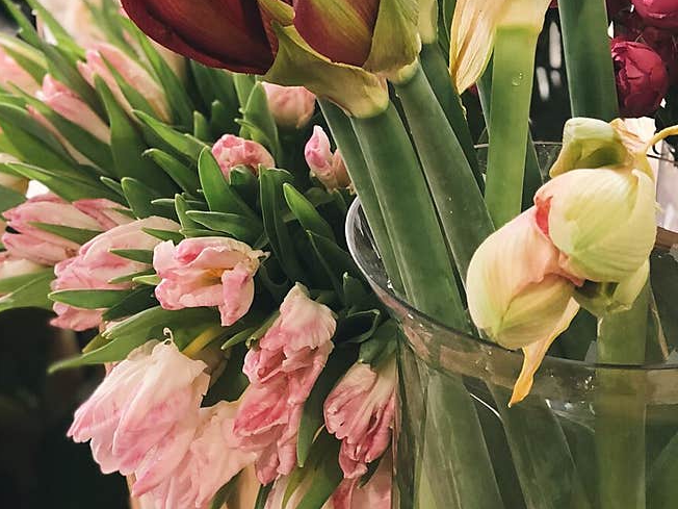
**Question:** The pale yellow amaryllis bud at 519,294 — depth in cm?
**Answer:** The pale yellow amaryllis bud at 519,294 sits about 99.9 centimeters away.

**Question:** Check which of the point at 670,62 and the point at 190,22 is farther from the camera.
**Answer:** The point at 670,62 is farther.

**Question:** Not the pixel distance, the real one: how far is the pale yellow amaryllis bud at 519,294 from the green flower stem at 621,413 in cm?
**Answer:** Looks like 13.4 centimeters.

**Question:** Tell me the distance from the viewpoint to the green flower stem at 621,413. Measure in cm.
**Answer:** Its depth is about 108.7 centimeters.

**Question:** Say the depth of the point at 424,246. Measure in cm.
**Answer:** About 109.6 centimeters from the camera.

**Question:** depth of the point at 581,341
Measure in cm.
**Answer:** 113.4 centimeters, roughly.

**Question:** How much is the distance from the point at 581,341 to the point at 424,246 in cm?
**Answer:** Straight line: 11.2 centimeters.

